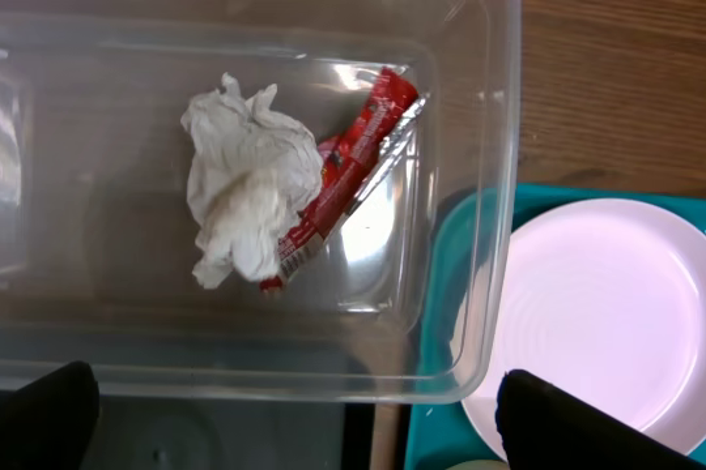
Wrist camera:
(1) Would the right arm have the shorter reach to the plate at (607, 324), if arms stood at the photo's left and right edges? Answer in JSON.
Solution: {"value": "yes"}
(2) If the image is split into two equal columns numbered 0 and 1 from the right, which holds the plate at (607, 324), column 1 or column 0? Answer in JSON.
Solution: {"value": "column 0"}
